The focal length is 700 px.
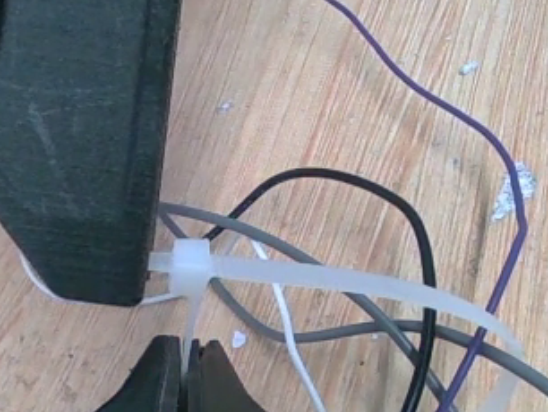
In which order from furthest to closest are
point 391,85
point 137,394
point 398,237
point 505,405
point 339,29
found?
point 339,29, point 391,85, point 398,237, point 505,405, point 137,394

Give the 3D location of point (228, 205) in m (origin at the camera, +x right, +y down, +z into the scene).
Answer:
(-0.016, 0.000, 0.234)

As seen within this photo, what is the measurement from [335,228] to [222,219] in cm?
3.7

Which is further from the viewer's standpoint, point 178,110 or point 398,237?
point 178,110

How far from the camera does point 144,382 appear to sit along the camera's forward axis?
109mm

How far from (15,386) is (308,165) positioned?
12.5 centimetres

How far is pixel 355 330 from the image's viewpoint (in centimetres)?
19.1

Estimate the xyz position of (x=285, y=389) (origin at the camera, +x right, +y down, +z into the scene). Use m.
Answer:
(0.003, 0.050, 0.191)

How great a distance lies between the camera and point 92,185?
82 mm

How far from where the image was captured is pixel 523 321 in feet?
0.58

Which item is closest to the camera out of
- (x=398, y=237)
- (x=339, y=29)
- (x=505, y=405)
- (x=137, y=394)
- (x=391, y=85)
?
(x=137, y=394)

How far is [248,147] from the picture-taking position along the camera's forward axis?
0.802ft

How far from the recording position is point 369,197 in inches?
8.41

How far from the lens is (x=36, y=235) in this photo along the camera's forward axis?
8.8 cm

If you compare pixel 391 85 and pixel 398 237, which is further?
pixel 391 85

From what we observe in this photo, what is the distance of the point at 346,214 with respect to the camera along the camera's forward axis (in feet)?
0.70

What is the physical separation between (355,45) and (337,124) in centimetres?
3.2

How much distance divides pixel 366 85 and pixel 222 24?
7.6cm

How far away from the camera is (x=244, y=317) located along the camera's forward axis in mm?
206

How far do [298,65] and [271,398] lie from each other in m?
0.12

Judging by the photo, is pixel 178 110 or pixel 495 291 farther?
pixel 178 110

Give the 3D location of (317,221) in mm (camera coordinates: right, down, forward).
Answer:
(13, 5, 217)

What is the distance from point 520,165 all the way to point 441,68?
0.04 meters
